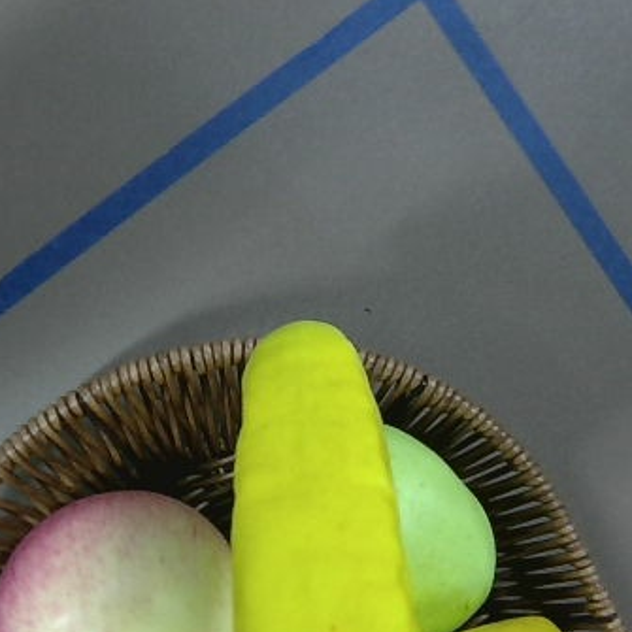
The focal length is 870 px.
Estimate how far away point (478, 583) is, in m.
0.26
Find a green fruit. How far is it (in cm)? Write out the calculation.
Pixel: (446, 523)
Endpoints: (431, 449), (463, 624)
Apparent size = sqrt((463 - 431)**2 + (624 - 449)**2) = 178 px
Physical size ~ 5.3 cm
Distance from the camera = focal length * physical size / apparent size = 870 * 5.3 / 178 = 25.9 cm
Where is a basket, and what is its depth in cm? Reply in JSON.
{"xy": [151, 425], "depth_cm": 28.9}
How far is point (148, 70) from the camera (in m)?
0.30
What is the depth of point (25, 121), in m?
0.30
